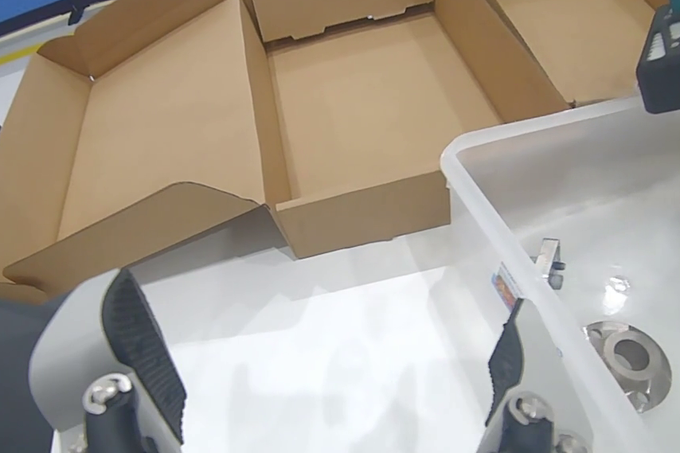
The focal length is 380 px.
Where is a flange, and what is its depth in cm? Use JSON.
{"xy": [627, 362], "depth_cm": 21.2}
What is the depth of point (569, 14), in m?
0.38
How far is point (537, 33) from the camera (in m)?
0.37
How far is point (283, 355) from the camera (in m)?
0.27
